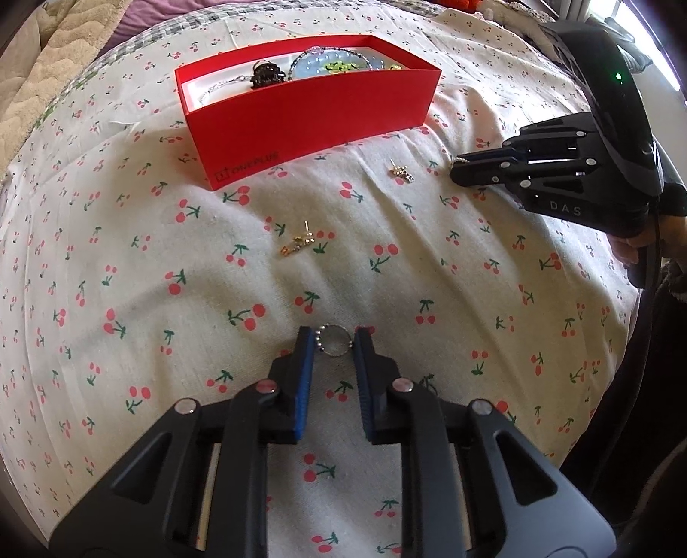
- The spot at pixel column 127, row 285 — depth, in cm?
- About 11.2 cm.
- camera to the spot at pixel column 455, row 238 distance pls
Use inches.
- About 5.8 in.
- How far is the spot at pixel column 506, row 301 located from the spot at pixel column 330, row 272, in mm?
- About 103 mm.
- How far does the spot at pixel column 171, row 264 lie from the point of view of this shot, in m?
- About 0.119 m.
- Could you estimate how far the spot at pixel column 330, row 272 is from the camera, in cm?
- About 13.1 cm.
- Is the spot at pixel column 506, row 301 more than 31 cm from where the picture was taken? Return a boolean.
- False
